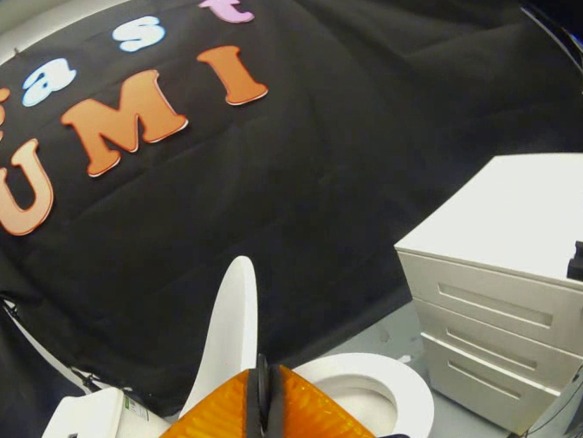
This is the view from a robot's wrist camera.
Compute the depth of the point at (310, 132) in camera coordinates. In metres, please. A rough figure will do. Number only.
Answer:
1.12
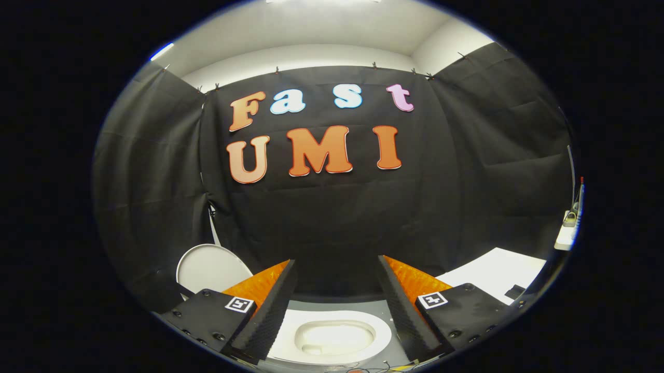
Compute the depth of the point at (259, 96) in camera coordinates. In metres, please. A rough figure will do. Number only.
Answer:
1.00
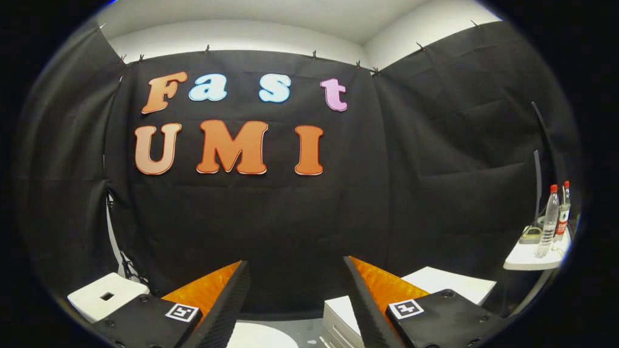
Compute the depth of the point at (329, 174) in camera coordinates. In metres, please. A rough figure will do. Number only.
Answer:
1.25
